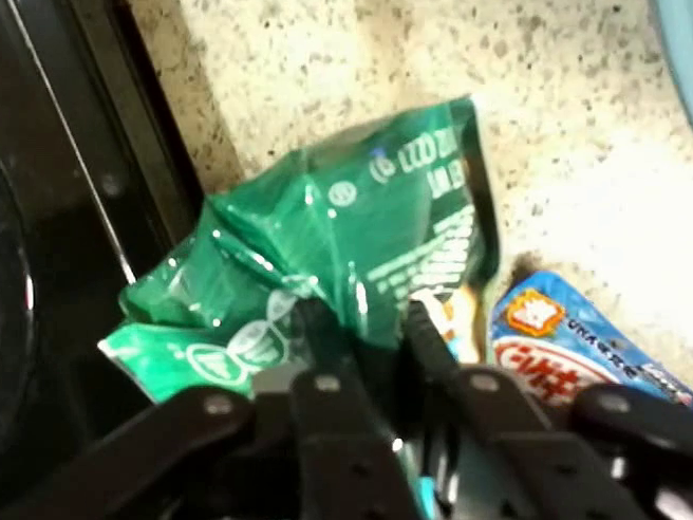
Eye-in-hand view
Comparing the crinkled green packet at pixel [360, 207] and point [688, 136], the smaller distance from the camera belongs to the crinkled green packet at pixel [360, 207].
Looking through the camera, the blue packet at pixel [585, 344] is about 323 millimeters away.
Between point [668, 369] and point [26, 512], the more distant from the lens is point [668, 369].
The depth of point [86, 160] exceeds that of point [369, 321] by 98 millimeters.
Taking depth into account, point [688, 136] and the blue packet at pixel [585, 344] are 87 millimeters apart.
